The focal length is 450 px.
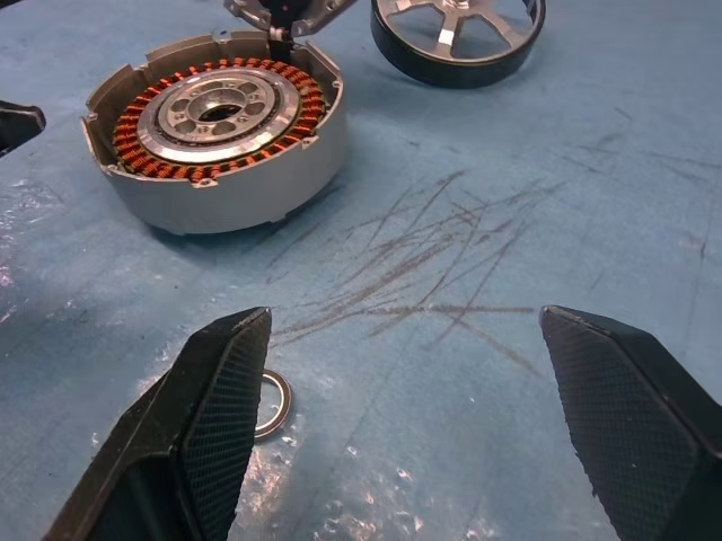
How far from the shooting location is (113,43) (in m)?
0.256

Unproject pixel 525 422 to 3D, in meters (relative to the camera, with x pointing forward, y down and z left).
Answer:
(0.120, 0.040, -0.045)

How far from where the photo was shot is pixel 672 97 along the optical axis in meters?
0.201

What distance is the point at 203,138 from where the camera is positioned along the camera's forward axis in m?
0.154

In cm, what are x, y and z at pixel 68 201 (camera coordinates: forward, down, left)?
(18.0, -3.0, 11.9)

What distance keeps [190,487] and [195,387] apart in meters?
0.014

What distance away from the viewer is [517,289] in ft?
0.476

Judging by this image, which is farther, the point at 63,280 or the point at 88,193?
the point at 88,193

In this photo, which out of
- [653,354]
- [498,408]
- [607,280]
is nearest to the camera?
[653,354]

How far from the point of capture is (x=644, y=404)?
0.219 feet

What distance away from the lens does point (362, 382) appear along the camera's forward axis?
0.424ft

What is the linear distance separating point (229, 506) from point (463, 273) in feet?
0.335

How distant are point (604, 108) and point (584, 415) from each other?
16.8 cm

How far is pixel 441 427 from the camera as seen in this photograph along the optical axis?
12.1 centimetres

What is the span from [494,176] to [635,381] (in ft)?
0.400

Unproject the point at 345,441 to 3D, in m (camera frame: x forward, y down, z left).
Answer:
(0.120, 0.045, 0.003)

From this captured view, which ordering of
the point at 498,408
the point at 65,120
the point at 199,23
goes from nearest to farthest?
the point at 498,408
the point at 65,120
the point at 199,23

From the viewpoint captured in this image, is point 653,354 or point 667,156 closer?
point 653,354

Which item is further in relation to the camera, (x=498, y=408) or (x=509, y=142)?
(x=509, y=142)

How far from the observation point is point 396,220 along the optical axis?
166mm

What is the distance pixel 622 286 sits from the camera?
0.471 ft

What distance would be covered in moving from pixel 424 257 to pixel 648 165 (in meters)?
0.103

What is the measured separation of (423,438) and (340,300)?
0.050 m
